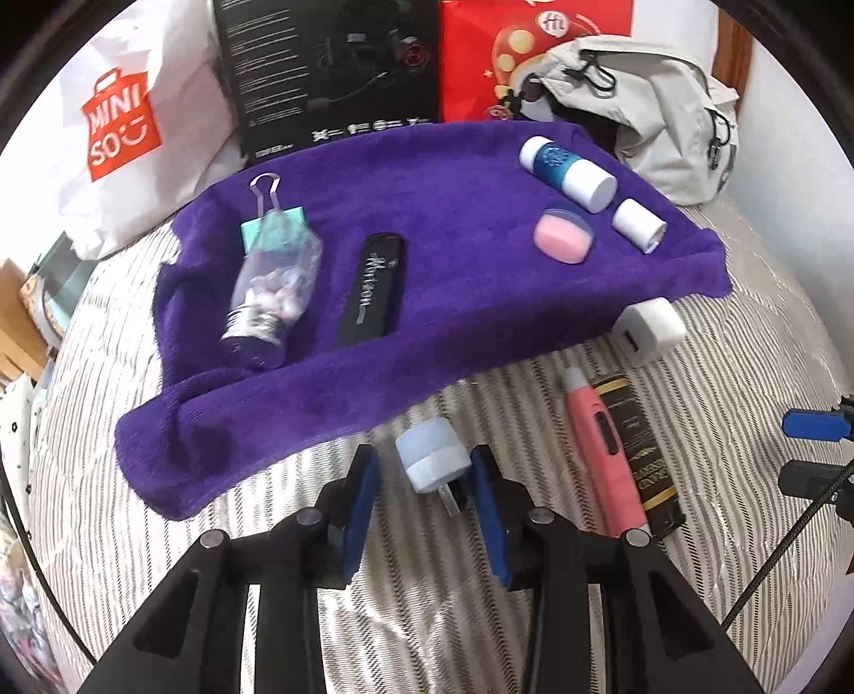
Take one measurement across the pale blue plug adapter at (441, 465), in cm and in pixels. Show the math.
Real span: about 2.1 cm
Endpoints: (410, 481), (467, 453)
Apparent span = sqrt((467 - 410)^2 + (481 - 453)^2) = 64 px
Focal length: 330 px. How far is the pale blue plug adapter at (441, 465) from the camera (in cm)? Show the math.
Depth = focal length * real span / apparent span = 330 * 2.1 / 64 = 10.8 cm
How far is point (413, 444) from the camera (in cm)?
11.0
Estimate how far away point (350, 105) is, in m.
0.244
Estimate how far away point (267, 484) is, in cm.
12.2
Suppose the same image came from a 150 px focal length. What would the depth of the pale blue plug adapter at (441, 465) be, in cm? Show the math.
Depth = focal length * real span / apparent span = 150 * 2.1 / 64 = 4.9 cm
